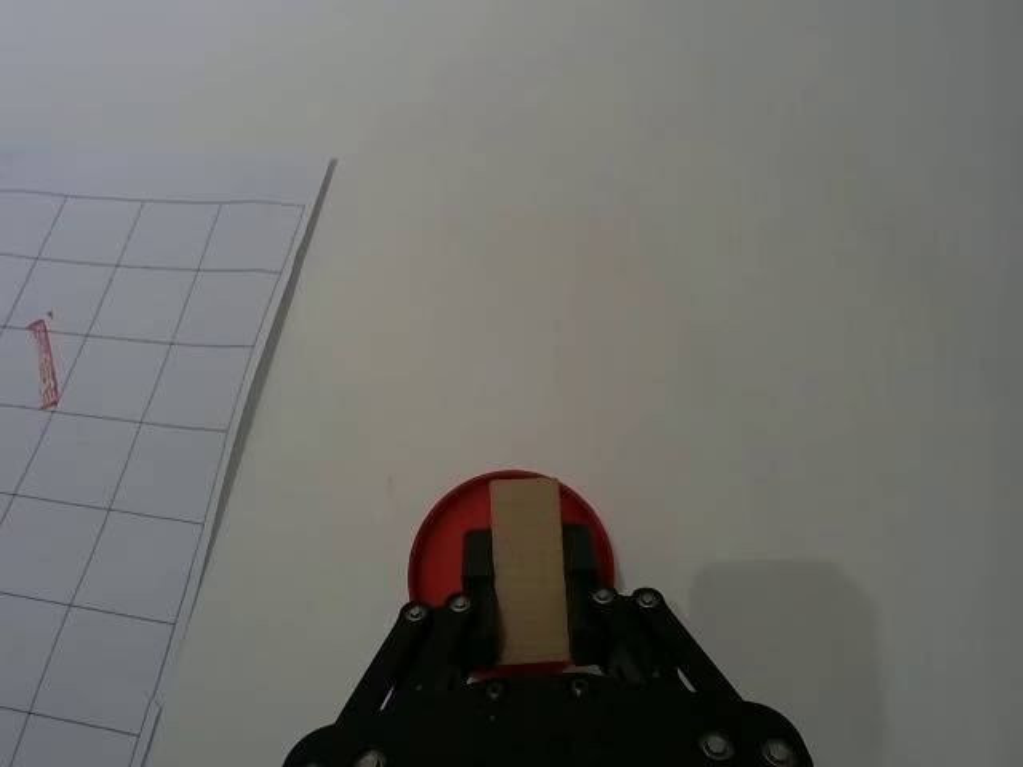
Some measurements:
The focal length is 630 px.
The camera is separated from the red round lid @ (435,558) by 20.6cm.
